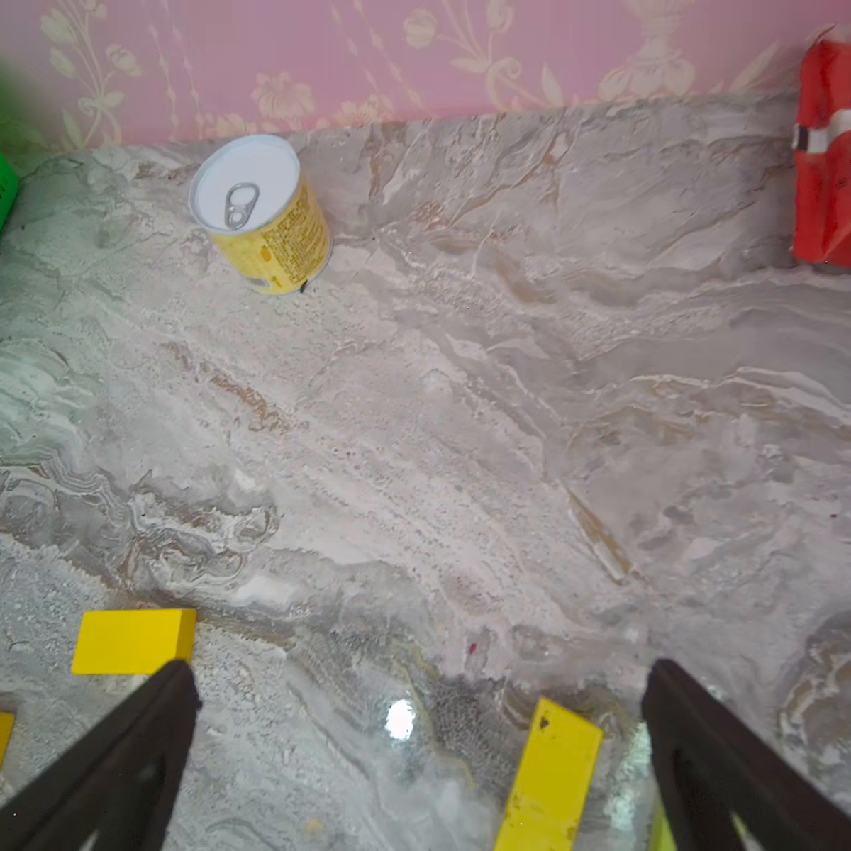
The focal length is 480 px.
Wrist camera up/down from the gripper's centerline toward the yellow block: down
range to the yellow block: 21cm
